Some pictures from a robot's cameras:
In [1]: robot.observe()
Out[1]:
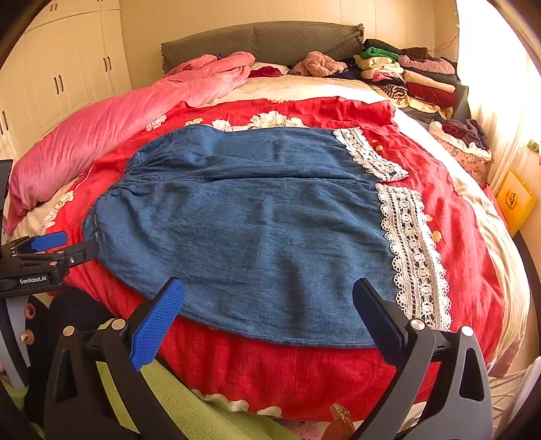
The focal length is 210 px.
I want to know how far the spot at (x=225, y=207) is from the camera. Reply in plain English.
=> The estimated depth of the spot at (x=225, y=207) from the camera is 0.250m.
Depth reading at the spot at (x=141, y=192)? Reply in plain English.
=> The range from the camera to the spot at (x=141, y=192) is 0.282m.
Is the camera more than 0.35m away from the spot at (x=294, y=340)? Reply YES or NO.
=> NO
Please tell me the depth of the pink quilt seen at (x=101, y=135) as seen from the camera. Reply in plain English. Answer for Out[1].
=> Relative to the camera, the pink quilt seen at (x=101, y=135) sits at a depth of 0.456m.
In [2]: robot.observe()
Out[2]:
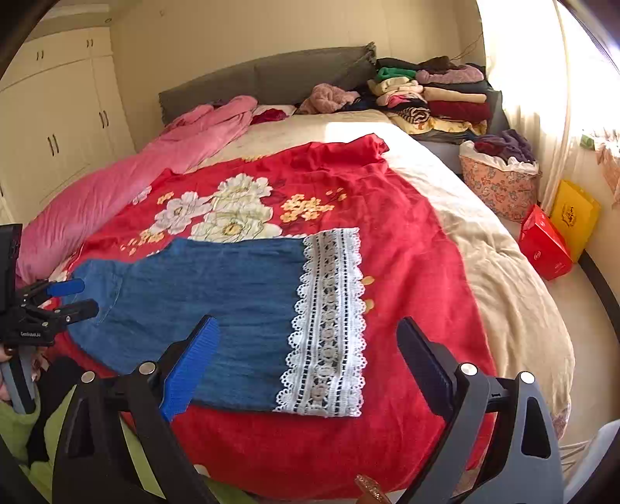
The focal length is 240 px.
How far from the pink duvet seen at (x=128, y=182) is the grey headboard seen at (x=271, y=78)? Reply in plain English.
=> The vector from the grey headboard seen at (x=271, y=78) to the pink duvet seen at (x=128, y=182) has a length of 1.705m.
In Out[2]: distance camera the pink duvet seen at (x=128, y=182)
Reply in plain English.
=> From where the picture was taken, the pink duvet seen at (x=128, y=182) is about 0.625m away.
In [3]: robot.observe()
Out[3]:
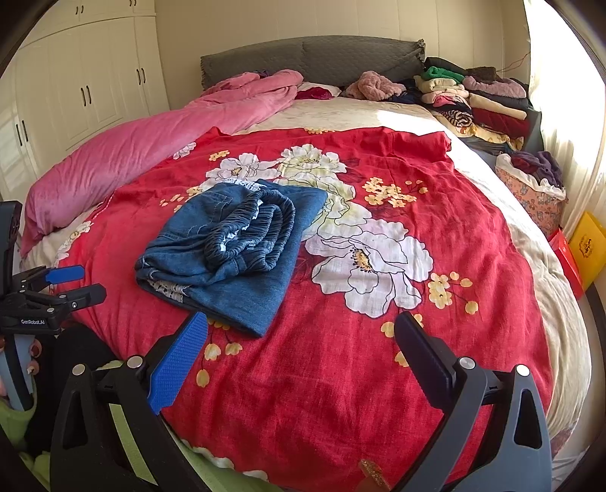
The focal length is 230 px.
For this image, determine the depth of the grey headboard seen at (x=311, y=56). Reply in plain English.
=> In this image, the depth of the grey headboard seen at (x=311, y=56) is roughly 1.535m.
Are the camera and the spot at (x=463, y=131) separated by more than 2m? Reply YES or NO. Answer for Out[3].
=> NO
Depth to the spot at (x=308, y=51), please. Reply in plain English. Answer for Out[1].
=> The spot at (x=308, y=51) lies at roughly 1.451m from the camera.
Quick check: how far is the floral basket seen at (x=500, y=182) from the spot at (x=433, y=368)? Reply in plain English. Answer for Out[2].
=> The distance of the floral basket seen at (x=500, y=182) from the spot at (x=433, y=368) is about 1.433m.
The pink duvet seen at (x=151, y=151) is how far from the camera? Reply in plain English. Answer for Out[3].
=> The pink duvet seen at (x=151, y=151) has a depth from the camera of 0.568m.
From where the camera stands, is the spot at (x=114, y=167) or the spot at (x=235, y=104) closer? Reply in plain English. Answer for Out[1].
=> Looking at the spot at (x=114, y=167) and the spot at (x=235, y=104), what sits nearer the lens is the spot at (x=114, y=167).
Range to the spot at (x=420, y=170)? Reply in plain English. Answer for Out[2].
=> From where the picture was taken, the spot at (x=420, y=170) is about 0.512m away.
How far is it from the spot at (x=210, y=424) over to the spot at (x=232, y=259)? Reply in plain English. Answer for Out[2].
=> The real-world distance between the spot at (x=210, y=424) and the spot at (x=232, y=259) is approximately 0.205m.
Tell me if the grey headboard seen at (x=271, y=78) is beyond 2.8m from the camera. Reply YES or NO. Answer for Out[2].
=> NO
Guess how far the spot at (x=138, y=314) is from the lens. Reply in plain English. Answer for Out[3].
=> The camera sees the spot at (x=138, y=314) at a depth of 0.222m.
